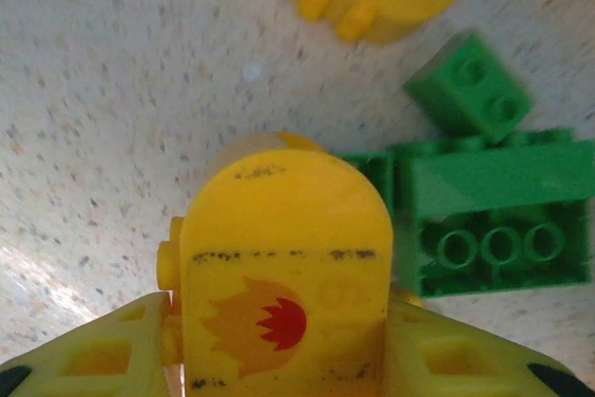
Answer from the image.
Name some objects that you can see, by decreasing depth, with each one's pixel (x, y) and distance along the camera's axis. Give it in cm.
- green toy block: [378, 167], 13.9 cm
- green toy block: [465, 90], 13.2 cm

